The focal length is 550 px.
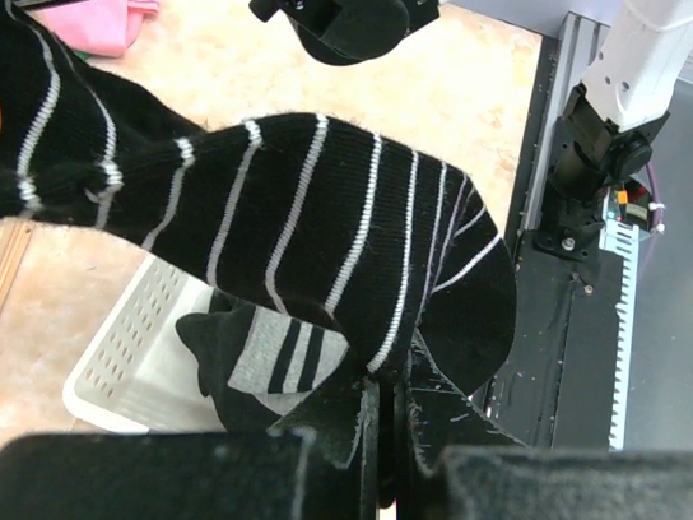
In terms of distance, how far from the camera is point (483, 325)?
14.7 centimetres

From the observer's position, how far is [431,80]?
0.67 meters

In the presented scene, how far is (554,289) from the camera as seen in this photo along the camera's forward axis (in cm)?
54.6

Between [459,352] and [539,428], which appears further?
[539,428]

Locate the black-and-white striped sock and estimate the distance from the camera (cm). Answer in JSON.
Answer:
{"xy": [324, 216], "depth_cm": 9.2}

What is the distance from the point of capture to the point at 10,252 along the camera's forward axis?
487mm

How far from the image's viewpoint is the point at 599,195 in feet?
1.90

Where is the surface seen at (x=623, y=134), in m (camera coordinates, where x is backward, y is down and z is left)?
(-0.473, -0.112, -0.247)

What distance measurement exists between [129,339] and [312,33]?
30.0 centimetres

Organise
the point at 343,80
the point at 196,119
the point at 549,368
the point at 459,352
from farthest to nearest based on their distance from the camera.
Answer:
the point at 343,80, the point at 196,119, the point at 549,368, the point at 459,352

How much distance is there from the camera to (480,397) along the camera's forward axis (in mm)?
488

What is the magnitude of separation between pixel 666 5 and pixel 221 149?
0.40m

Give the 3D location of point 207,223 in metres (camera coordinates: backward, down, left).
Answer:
(-0.093, -0.006, 0.023)

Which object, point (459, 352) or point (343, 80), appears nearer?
point (459, 352)

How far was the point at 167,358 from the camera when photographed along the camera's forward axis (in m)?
0.47

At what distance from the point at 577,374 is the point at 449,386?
0.46 meters

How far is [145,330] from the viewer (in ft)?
1.51

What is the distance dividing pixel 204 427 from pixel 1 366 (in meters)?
0.17
